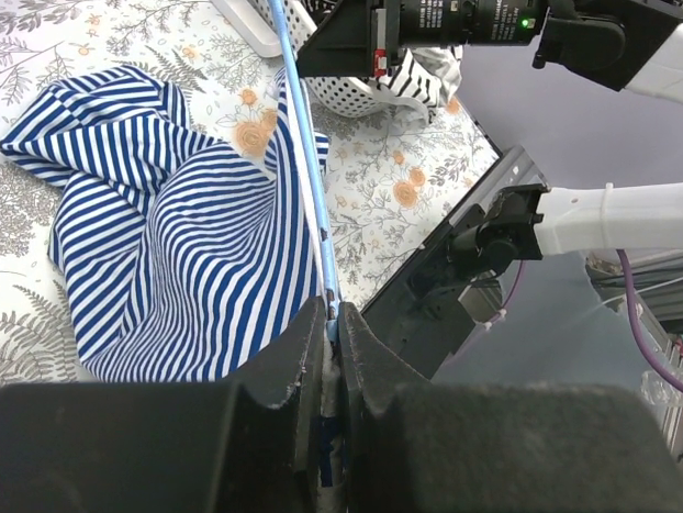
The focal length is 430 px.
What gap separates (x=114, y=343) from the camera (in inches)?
13.41

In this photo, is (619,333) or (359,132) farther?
(619,333)

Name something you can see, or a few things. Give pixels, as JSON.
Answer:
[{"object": "light blue hanger", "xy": [303, 135]}]

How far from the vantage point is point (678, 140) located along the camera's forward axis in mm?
619

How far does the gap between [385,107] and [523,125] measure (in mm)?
284

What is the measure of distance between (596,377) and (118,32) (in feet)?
2.71

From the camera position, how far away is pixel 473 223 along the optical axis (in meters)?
0.64

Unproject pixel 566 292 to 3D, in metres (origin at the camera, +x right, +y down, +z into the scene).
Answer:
(0.376, 0.061, 0.721)

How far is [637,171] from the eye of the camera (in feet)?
2.22

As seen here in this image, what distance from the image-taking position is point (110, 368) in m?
0.32

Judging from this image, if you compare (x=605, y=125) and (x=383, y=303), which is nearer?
(x=383, y=303)

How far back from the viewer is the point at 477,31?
0.33 metres

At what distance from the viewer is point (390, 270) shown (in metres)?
0.55

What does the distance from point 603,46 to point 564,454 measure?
347mm

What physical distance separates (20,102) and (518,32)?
0.43 meters

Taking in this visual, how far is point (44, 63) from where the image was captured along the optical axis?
40.8 cm

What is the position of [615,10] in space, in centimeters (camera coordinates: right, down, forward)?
(18.2, -16.3, 28.6)

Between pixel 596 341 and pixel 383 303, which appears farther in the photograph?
pixel 596 341
